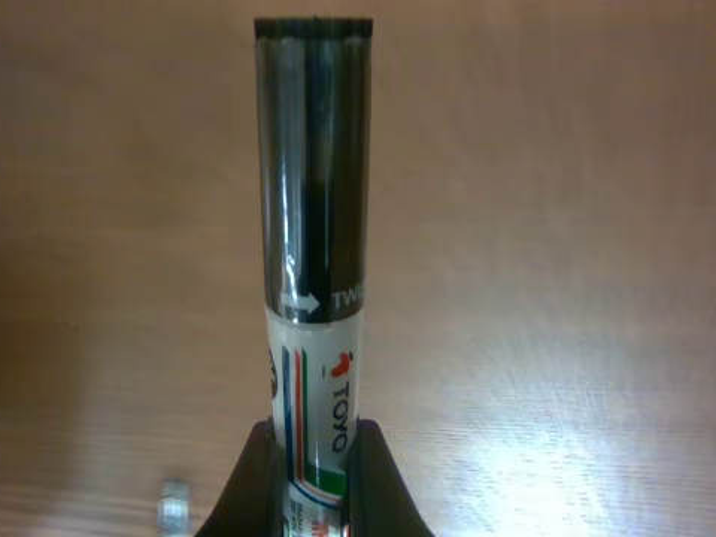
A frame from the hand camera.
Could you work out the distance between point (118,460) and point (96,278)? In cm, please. 10
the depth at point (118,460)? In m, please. 0.25
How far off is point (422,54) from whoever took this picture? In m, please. 0.20
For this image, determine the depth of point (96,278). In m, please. 0.23
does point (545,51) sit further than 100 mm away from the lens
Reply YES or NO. YES.
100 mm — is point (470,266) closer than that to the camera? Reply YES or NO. NO.
